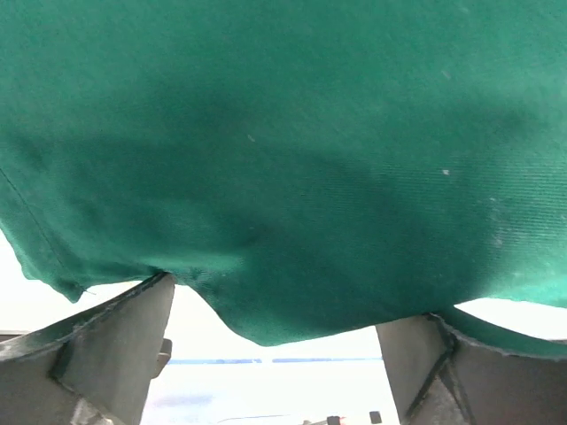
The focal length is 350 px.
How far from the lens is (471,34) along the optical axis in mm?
66

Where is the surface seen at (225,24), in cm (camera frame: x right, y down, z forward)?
(-1.2, -3.6, 6.5)

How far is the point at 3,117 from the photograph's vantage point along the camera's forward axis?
0.079 meters

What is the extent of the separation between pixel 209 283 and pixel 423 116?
0.283ft

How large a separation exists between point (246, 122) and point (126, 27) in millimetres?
30

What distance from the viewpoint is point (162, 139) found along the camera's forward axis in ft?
0.281

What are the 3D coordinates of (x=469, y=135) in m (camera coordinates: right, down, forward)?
(0.041, -0.018, 0.078)

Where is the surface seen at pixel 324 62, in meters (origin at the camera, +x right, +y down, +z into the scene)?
(0.007, -0.031, 0.071)

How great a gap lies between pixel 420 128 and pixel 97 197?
3.54 inches

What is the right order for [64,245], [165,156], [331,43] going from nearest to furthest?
[331,43]
[165,156]
[64,245]

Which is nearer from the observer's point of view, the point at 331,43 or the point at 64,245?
the point at 331,43

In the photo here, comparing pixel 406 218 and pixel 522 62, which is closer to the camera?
pixel 522 62

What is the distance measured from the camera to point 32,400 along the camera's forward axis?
0.212 ft

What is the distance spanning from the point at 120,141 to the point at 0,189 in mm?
43

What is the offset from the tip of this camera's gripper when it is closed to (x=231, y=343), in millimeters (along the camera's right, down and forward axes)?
(-33, 67, 97)

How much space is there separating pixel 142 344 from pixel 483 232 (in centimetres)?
10.9

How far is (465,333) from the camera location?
0.258 ft

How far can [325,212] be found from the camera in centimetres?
9.6

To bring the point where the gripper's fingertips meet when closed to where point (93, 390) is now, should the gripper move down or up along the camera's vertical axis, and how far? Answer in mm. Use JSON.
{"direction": "down", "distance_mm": 19}

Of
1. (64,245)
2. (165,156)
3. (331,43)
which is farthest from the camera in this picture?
(64,245)

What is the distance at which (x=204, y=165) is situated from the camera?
3.53 inches

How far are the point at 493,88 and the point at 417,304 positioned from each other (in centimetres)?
6.0

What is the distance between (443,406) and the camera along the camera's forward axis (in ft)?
0.258

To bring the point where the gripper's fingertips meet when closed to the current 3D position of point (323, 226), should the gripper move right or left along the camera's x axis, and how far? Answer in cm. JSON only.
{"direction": "right", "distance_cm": 1.8}

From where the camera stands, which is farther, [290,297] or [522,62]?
[290,297]

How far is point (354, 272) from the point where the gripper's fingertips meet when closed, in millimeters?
51

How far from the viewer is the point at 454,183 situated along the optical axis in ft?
0.278
